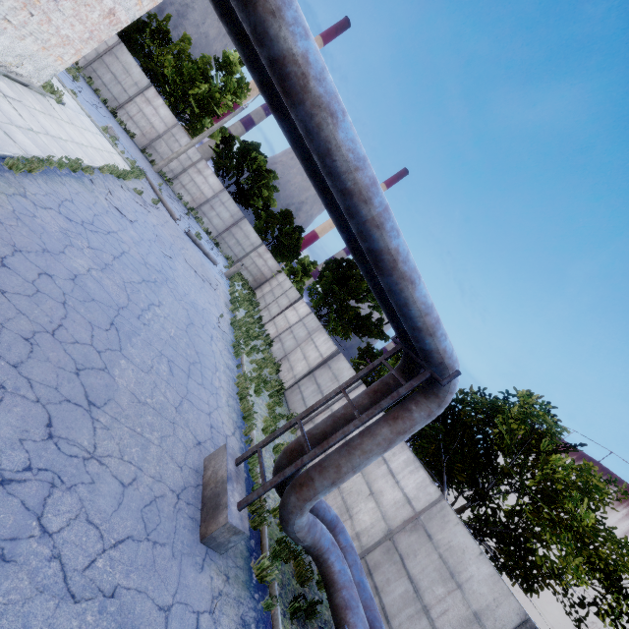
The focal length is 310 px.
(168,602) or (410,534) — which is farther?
(410,534)

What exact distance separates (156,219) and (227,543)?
15.1 m

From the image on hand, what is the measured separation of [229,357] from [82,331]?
6.85 metres

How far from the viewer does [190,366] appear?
8.88 m

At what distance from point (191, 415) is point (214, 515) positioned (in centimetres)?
253

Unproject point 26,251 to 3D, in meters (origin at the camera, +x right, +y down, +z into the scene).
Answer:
(-5.35, -1.18, 5.83)

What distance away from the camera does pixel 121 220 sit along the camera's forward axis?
11273 millimetres

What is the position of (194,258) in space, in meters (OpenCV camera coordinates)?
(-6.80, -3.14, 17.77)

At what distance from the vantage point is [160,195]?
19.4 metres

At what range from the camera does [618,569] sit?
31.2ft

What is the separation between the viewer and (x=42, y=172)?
8.30 metres

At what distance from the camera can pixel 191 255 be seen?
58.1 ft

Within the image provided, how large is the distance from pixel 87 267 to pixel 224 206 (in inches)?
913

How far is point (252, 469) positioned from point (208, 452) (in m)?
1.57

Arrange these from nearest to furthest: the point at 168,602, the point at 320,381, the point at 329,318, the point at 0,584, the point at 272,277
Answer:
1. the point at 0,584
2. the point at 168,602
3. the point at 320,381
4. the point at 329,318
5. the point at 272,277

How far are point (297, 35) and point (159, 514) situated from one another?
646 centimetres

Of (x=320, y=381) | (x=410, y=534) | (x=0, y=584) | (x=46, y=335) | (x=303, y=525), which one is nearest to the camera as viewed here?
(x=0, y=584)

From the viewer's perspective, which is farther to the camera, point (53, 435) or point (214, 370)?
point (214, 370)

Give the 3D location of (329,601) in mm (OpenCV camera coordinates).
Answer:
(287, 5420, 5930)

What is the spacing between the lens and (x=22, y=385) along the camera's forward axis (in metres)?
4.14

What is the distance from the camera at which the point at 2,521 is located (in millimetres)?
3096

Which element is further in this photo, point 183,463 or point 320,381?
point 320,381

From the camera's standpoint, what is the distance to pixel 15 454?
11.7 feet
